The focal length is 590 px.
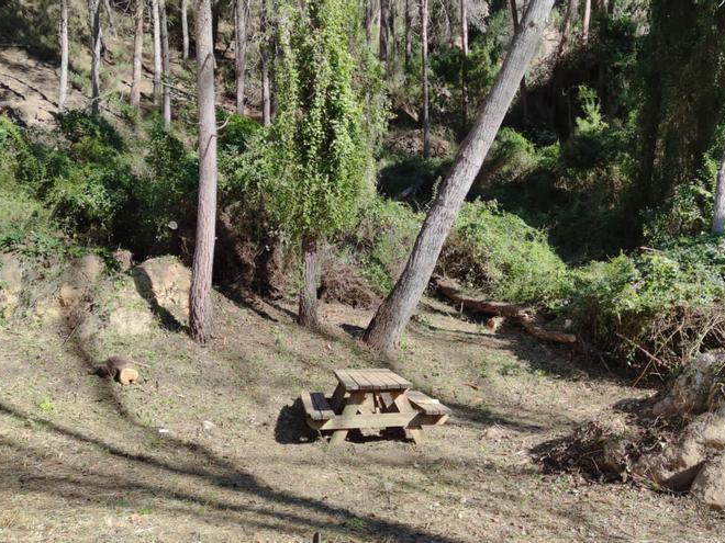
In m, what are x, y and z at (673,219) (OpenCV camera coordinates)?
(7.27, -1.20, 13.72)

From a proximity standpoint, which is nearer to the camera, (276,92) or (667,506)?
(667,506)

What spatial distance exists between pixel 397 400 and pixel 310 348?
280cm

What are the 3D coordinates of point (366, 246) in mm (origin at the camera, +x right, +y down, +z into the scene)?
(79, -502, 11781)

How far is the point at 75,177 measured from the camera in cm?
1224

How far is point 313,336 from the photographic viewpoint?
9.16 m

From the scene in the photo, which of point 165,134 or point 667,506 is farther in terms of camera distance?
point 165,134

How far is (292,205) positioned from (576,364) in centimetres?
494

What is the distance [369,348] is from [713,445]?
494cm

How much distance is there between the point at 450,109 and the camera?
26537 mm

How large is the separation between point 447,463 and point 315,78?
17.8ft

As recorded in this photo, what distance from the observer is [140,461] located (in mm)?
5276

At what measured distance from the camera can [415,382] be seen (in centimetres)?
812

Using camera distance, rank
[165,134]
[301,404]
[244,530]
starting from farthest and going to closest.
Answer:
[165,134]
[301,404]
[244,530]

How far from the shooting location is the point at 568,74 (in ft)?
79.4

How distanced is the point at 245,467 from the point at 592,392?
502cm

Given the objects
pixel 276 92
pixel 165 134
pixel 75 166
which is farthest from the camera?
pixel 75 166

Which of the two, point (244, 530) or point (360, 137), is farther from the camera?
point (360, 137)

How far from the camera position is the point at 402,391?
19.5 ft

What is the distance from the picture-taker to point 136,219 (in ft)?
35.9

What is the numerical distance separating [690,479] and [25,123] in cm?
2431

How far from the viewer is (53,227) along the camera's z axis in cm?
1065

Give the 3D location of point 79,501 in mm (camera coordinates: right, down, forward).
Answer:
(-2049, 1672, 4328)
